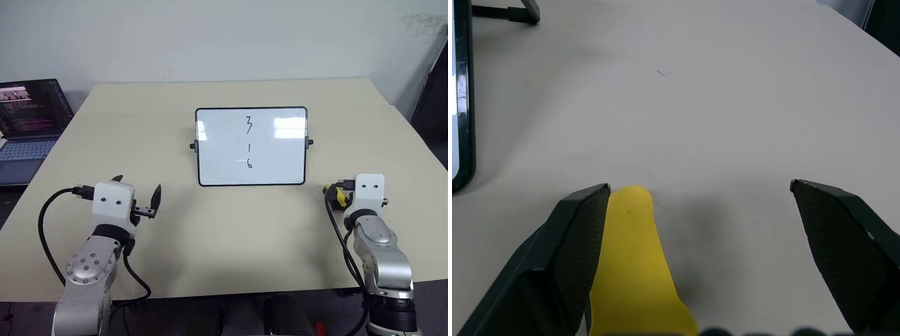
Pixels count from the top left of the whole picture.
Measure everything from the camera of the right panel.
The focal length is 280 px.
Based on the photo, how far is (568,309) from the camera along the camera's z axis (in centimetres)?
6.5

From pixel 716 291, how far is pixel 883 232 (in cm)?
6.5

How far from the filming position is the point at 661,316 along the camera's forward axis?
3.48 inches

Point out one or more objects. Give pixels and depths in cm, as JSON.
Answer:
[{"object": "eraser", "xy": [632, 265], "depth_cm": 10.2}]

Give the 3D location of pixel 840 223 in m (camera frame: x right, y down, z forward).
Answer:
(0.045, 0.015, 0.073)

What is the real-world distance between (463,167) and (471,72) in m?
0.041

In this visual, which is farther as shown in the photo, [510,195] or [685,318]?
[510,195]

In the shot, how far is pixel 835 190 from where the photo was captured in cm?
8.3

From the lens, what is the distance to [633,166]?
14.3 cm

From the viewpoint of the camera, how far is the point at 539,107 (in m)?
0.151

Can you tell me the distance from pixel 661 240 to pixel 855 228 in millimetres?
75

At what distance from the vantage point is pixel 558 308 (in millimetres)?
63

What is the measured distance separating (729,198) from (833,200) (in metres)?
0.066

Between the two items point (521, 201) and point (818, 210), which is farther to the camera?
point (521, 201)

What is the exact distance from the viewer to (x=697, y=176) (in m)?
0.147

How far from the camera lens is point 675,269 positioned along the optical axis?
0.374 ft

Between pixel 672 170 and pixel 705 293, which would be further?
pixel 672 170

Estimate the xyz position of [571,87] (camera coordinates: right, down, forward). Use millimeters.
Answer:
(-62, -49, 168)
